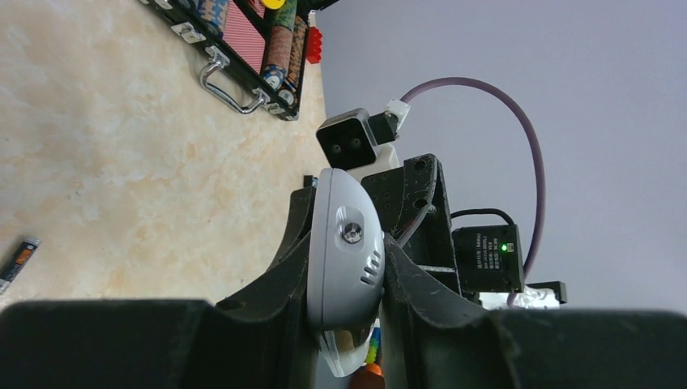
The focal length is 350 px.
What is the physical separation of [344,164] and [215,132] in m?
0.248

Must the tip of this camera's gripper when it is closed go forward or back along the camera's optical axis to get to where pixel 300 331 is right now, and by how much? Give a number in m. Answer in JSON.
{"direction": "back", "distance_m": 0.071}

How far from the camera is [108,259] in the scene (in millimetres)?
322

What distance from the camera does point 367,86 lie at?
79.7 centimetres

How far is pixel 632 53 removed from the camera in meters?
0.630

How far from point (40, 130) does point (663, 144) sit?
0.919m

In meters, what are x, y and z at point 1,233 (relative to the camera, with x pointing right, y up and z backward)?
(-0.249, -0.028, -0.249)

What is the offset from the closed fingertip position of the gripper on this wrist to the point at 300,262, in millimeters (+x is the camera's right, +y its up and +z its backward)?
(-14, -1, 45)

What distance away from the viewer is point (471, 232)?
0.292 m

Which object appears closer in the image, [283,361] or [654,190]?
[283,361]

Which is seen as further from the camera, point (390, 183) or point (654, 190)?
point (654, 190)

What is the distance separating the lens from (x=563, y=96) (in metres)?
0.682

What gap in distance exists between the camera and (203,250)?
0.438 meters

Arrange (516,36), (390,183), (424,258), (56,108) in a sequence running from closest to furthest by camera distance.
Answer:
(424,258) < (390,183) < (56,108) < (516,36)

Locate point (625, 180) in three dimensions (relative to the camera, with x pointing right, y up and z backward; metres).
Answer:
(0.551, 0.028, -0.690)

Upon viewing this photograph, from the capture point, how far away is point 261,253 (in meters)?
0.557

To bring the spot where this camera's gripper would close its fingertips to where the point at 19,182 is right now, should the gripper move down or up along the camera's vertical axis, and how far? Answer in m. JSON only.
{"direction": "up", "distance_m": 0.028}

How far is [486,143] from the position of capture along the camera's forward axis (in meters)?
0.752

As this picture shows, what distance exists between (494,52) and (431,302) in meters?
0.747

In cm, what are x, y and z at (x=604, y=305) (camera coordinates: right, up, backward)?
(57.1, -24.9, -77.3)

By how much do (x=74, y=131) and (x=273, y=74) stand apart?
0.289m

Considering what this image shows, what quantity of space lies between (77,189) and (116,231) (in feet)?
0.173

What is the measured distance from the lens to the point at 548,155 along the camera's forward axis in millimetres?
721

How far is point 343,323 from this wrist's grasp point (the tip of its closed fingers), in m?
0.058

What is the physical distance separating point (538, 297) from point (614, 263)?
0.431 meters

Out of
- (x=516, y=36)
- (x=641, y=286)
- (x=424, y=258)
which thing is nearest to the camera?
(x=424, y=258)
